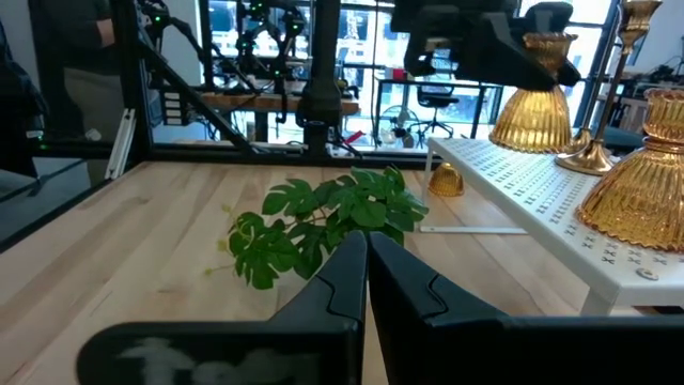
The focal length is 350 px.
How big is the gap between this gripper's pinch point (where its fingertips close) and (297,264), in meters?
0.20

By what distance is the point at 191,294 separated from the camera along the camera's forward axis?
1.147 ft

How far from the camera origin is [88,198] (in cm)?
54.2

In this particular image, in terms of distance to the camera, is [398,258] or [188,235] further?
[188,235]

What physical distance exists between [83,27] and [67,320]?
620mm

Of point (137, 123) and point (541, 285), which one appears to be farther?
point (137, 123)

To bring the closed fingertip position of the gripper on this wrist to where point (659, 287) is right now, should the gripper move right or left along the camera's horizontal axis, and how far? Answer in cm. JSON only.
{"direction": "right", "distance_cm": 15.0}

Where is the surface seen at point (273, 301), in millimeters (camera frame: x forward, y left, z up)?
(349, 68, -108)

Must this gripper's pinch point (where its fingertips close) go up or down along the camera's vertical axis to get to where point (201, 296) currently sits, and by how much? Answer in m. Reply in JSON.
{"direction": "down", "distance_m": 0.085}

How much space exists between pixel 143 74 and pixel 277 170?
0.32 meters

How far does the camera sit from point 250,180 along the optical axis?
2.172 feet

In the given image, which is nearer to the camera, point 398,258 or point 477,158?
point 398,258

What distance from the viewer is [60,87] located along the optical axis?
70.2cm

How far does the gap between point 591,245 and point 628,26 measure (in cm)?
23.8

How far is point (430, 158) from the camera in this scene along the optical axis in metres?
0.54

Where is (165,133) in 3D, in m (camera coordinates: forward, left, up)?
(0.755, 0.382, 0.130)

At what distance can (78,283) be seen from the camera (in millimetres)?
352

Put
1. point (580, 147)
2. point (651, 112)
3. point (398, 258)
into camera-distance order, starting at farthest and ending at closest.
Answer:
point (580, 147) > point (651, 112) > point (398, 258)

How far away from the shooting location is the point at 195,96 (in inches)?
27.78

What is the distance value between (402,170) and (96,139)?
66.0 cm

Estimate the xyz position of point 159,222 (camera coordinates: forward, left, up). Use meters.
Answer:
(0.483, 0.252, -0.042)

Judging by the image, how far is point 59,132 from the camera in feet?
2.39

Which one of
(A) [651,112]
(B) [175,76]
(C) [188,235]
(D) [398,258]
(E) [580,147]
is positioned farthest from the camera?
(B) [175,76]

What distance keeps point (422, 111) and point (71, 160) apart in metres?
3.11

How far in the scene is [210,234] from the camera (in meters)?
0.46

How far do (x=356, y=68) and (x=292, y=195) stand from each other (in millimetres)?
3181

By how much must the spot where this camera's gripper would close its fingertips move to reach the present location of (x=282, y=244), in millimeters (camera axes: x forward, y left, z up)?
(182, 59, -24)
